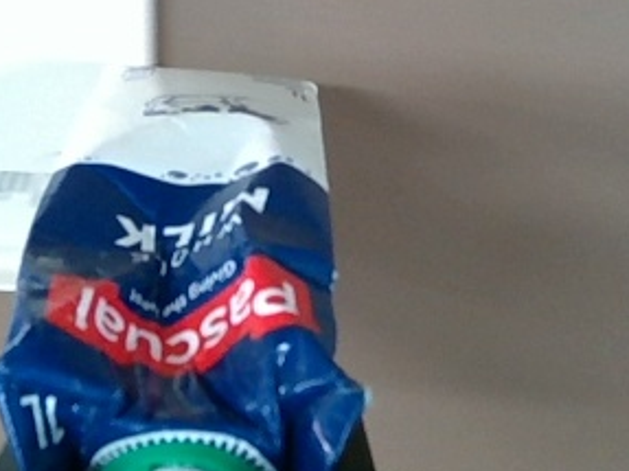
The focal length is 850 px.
camera depth of point column 110, row 187: 0.169 m
which nearer the carton at column 185, row 288 or point column 544, row 283: The carton at column 185, row 288
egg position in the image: No egg in view
